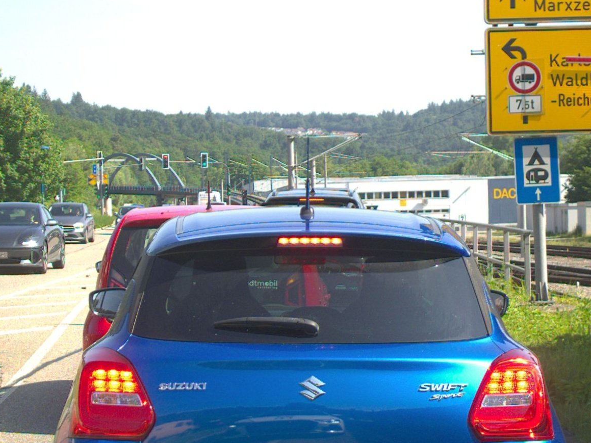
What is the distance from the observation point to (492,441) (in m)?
5.49

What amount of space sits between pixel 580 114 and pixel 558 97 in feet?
1.03

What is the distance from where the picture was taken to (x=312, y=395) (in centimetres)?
521

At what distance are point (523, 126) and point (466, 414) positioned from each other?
1422cm

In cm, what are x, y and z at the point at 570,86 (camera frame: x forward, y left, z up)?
(1950, -305, 148)

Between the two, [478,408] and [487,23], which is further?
[487,23]

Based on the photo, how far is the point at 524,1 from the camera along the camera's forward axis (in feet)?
64.0

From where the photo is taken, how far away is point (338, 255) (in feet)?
19.1

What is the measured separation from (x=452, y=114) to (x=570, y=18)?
169 cm

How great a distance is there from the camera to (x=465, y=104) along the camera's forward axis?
1965cm

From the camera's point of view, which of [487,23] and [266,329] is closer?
[266,329]

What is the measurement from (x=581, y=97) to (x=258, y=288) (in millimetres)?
13957

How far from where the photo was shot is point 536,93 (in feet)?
64.0

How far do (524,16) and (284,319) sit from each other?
1438cm

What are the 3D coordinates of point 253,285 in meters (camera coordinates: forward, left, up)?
(6.75, 0.16, -0.24)

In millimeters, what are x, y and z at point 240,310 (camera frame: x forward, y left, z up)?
(6857, 216, -347)

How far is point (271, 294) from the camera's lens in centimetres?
560

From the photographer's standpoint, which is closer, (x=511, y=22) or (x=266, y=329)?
(x=266, y=329)

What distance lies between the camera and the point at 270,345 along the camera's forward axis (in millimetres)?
5583

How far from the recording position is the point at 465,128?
19879 mm

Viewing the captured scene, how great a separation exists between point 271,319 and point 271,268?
6.4 inches

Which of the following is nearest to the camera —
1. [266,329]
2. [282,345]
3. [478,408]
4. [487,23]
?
[282,345]

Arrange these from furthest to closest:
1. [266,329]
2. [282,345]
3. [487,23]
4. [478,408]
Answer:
1. [487,23]
2. [266,329]
3. [478,408]
4. [282,345]
